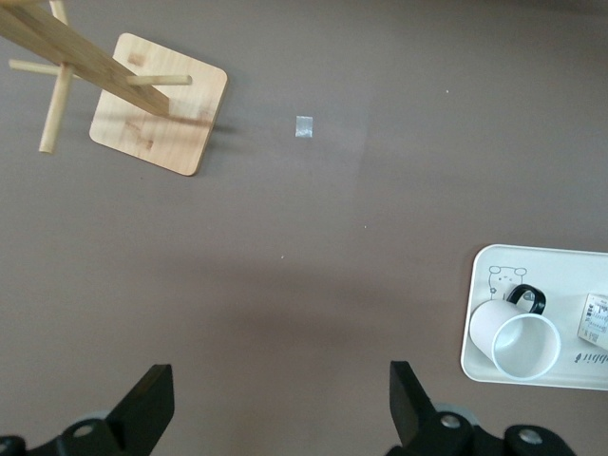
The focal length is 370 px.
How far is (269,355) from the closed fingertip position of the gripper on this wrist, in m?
0.430

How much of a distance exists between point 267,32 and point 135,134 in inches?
9.43

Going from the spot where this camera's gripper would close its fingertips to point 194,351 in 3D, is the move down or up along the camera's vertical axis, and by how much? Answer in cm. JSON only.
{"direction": "down", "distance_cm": 12.2}

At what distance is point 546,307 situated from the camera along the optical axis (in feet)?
1.880

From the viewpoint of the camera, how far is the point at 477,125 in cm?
54.4

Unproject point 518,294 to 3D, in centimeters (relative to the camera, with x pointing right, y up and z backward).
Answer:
(31.5, -9.2, -54.5)

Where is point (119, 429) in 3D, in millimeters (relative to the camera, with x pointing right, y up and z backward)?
(-58, -61, -112)

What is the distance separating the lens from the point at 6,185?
538 mm

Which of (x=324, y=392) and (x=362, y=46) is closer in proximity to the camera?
(x=362, y=46)

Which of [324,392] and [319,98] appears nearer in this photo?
[319,98]

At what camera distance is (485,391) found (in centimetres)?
58.6

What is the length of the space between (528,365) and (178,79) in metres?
0.579

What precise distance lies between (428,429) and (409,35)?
1.834 ft

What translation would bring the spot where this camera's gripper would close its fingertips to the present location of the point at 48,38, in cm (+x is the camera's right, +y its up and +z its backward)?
(-18.3, 20.8, -11.0)

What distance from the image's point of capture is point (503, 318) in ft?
1.633

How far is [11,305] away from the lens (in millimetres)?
555

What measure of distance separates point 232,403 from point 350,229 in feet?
1.084

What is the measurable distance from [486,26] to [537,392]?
57.3 centimetres

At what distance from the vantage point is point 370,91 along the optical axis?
0.536m

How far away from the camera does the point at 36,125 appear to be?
20.90 inches

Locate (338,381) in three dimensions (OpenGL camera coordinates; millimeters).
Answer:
(50, -235, -578)

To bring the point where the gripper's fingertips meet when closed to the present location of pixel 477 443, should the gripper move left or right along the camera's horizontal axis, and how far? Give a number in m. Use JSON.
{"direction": "right", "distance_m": 0.057}

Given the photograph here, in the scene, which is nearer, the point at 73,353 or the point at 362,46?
the point at 362,46

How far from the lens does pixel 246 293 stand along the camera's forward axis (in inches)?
22.09

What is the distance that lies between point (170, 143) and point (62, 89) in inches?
8.85
